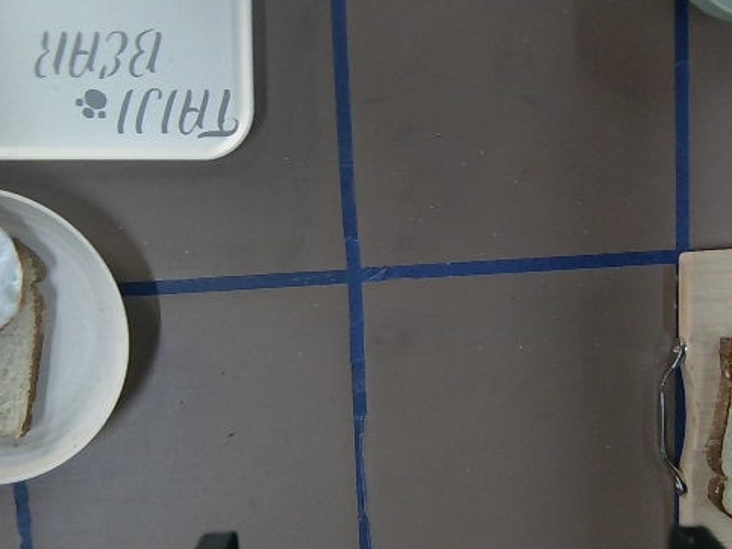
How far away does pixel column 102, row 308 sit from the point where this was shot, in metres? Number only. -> 0.489
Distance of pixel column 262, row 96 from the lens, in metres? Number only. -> 0.482
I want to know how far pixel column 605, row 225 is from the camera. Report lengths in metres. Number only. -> 0.493
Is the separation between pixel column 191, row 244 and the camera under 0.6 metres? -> yes
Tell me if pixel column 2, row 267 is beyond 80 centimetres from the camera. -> no
